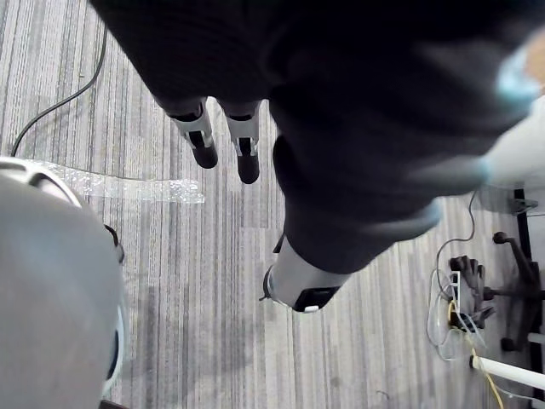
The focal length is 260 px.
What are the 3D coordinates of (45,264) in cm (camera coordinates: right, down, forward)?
(-13.9, 2.9, 15.5)

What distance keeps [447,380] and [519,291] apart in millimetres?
674

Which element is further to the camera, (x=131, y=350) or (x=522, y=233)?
(x=522, y=233)

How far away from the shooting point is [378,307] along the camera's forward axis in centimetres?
89.3

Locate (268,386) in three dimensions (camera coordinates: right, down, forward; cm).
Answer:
(-2.7, 44.4, 67.6)

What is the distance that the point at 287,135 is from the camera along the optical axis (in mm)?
71

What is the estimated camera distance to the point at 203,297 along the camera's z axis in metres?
0.607

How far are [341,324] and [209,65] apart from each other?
862mm

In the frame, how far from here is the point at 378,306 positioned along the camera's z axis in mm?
893

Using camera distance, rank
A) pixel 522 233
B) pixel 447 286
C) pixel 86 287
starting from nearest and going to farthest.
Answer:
pixel 86 287 → pixel 447 286 → pixel 522 233

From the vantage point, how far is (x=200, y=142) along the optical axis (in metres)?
0.164

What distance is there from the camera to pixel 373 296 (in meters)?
0.885

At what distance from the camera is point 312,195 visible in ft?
0.258

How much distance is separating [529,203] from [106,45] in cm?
196.0

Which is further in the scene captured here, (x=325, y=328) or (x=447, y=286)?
(x=447, y=286)

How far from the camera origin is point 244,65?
7.3cm

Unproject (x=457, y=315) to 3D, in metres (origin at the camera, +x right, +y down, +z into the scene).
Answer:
(0.734, 0.413, 1.068)

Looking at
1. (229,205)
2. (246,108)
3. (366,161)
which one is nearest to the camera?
(366,161)

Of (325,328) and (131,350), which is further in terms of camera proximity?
(325,328)

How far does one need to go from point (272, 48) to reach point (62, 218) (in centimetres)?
19.8

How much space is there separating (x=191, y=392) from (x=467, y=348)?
1.145 m

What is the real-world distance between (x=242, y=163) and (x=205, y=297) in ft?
1.636

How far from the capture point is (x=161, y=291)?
56.2 cm
